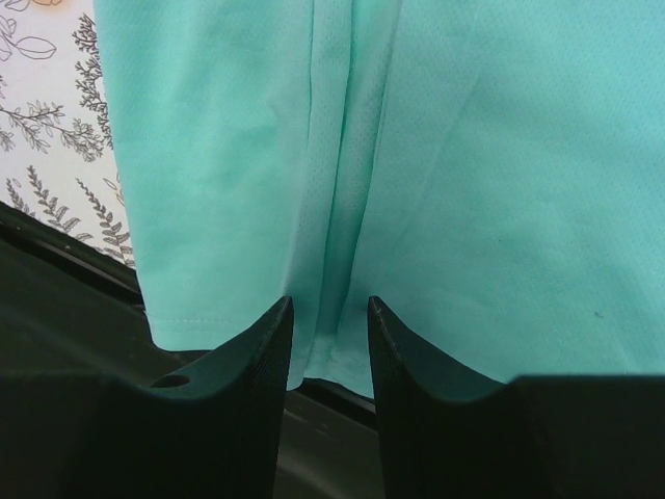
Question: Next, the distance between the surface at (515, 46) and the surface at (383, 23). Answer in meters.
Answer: 0.039 m

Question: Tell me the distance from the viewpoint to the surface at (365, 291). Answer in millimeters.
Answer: 168 mm

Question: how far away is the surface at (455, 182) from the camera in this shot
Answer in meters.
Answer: 0.143 m

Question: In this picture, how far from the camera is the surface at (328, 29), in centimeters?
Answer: 12.6 cm

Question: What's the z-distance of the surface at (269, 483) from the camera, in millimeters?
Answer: 97 mm

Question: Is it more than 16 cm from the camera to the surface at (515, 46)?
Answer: no

